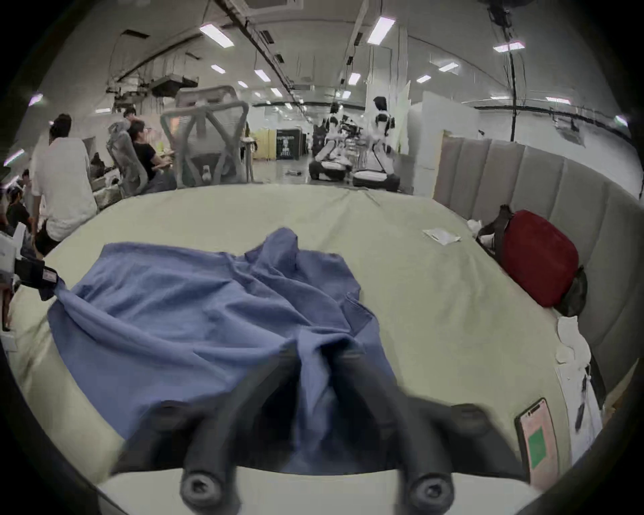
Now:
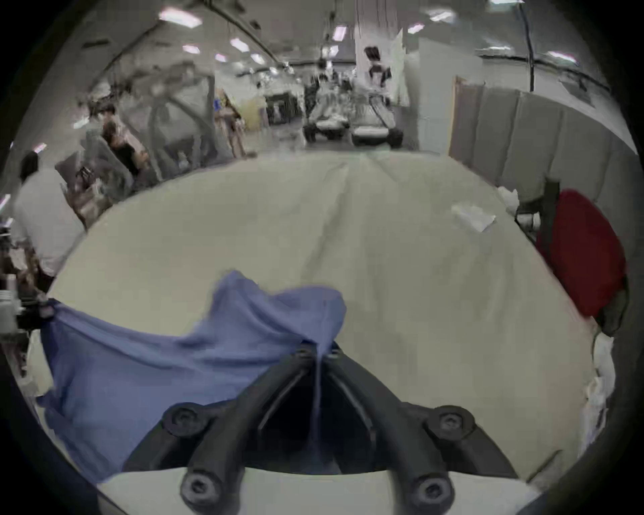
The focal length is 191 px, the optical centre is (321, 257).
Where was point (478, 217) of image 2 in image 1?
[444, 236]
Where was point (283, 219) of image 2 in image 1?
[300, 225]
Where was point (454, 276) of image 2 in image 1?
[419, 265]
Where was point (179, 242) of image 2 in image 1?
[214, 229]
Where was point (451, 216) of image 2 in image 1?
[422, 235]
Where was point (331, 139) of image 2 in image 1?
[333, 180]
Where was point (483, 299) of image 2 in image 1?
[440, 279]
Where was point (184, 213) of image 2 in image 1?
[214, 212]
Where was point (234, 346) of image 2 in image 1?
[275, 275]
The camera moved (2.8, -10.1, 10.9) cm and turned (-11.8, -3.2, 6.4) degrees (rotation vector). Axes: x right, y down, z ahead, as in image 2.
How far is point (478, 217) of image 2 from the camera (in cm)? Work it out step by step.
Same point in image 1: (444, 236)
Lens distortion: too large to triangulate
Depth by eye ≈ 30.3 cm
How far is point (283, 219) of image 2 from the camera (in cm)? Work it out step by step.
Same point in image 1: (300, 225)
Lens distortion: small
With the camera's turn undone = (300, 225) rotated by (11.8, 3.2, -6.4) degrees = (304, 185)
Parallax in y = 185 - 219 = -34 px
Pixels from centre = 185 - 257 = -72 px
Depth = (focal length * move down - pixels from centre * move ahead) / parallax = (191 * (-10.1) - (-72) * 10.9) / (-34) = (-1929.1 - (-784.8)) / (-34) = -1144.3 / (-34) = 33.7 cm
